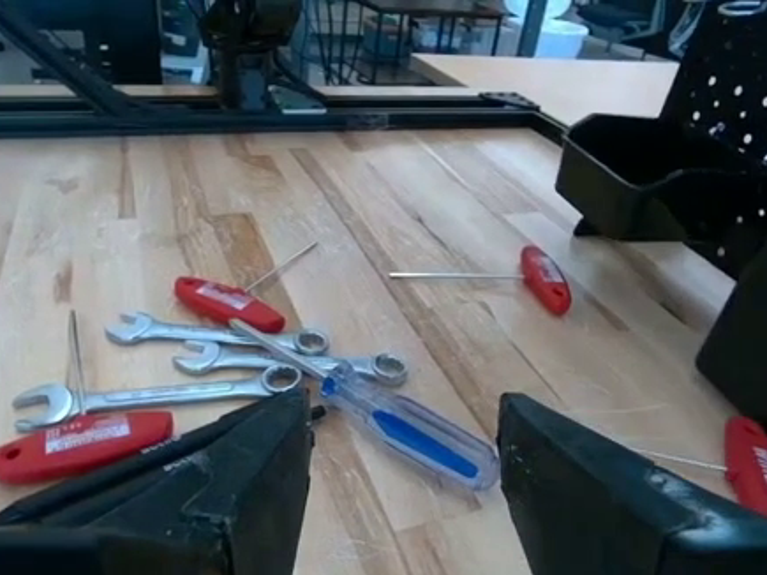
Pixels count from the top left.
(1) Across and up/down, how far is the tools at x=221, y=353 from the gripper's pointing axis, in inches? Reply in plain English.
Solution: It's 3.3 in to the left and 3.0 in down.
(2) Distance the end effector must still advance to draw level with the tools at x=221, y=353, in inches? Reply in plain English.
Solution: The tools at x=221, y=353 are 7.8 in ahead.
